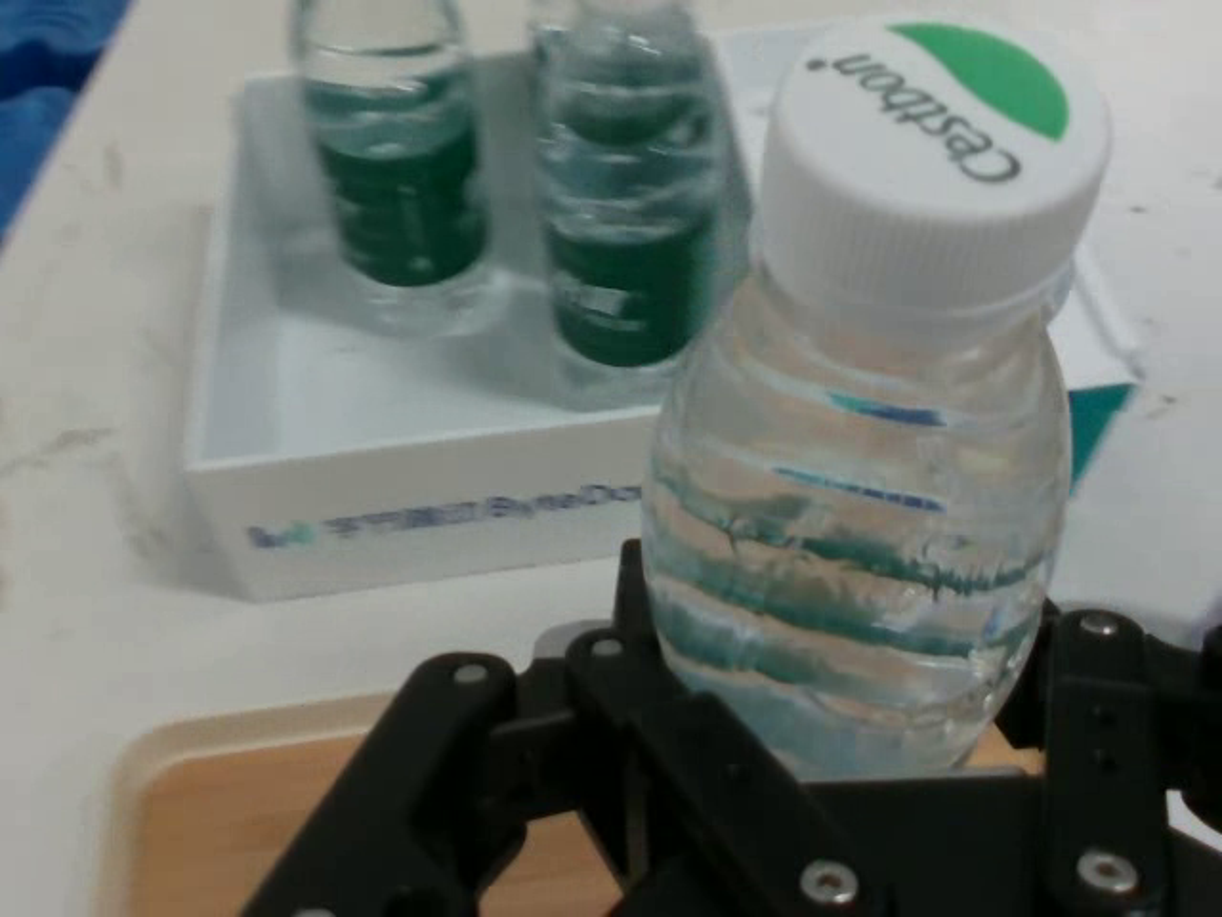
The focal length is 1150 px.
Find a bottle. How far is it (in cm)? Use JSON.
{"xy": [384, 65], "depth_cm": 38.1}
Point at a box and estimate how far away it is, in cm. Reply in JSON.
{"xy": [358, 459], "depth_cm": 35.2}
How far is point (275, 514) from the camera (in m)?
0.366
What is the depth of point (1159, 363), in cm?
47.6
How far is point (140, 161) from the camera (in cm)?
56.6
